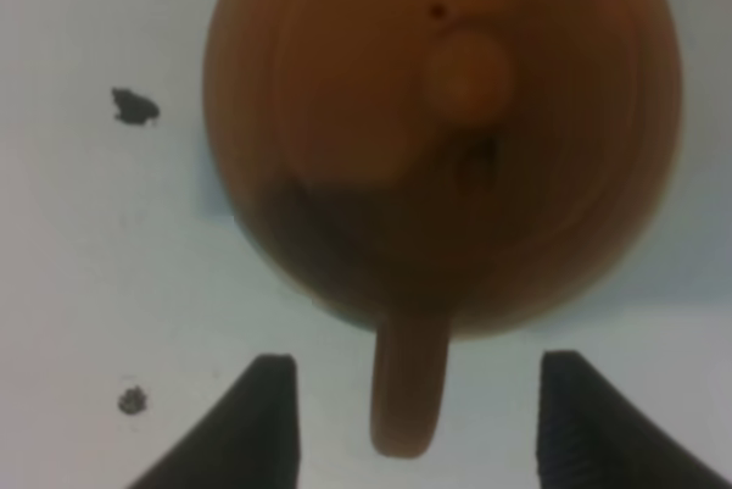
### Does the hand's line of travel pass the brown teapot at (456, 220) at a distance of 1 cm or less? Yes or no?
no

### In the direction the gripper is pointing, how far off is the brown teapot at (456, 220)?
1.4 cm

